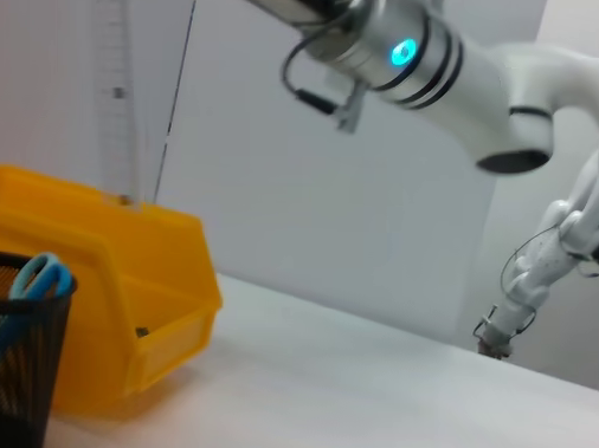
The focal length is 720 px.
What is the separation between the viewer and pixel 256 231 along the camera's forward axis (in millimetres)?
888

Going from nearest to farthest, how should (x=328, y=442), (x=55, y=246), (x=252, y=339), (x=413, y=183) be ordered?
(x=55, y=246) → (x=328, y=442) → (x=252, y=339) → (x=413, y=183)

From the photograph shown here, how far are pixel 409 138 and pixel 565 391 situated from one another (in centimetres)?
31.5

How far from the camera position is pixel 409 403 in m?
0.615

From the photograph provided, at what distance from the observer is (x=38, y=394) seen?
1.245ft

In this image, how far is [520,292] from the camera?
1965 millimetres

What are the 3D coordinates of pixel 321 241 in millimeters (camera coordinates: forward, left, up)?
(863, -26, -21)

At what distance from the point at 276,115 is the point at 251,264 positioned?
18.6 centimetres

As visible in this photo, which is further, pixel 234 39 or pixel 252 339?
pixel 234 39

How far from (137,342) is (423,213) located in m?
0.460

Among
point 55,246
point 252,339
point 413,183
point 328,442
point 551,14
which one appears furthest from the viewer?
point 551,14

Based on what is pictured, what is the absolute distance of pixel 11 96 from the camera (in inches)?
24.51

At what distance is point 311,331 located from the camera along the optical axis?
74.1cm

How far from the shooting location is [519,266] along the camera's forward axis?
203.7 centimetres

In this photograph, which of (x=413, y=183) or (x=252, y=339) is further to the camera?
(x=413, y=183)

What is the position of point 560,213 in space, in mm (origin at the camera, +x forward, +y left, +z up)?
(2339, -836, 35)

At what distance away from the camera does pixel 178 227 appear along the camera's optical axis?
0.556 m

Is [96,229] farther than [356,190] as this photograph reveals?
No

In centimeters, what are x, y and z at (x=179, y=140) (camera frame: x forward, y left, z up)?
(91.3, 15.3, 10.7)

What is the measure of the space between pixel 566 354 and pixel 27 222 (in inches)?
94.89

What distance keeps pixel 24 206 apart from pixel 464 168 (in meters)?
0.469

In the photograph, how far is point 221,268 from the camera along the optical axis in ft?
2.962

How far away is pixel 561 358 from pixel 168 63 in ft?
6.877
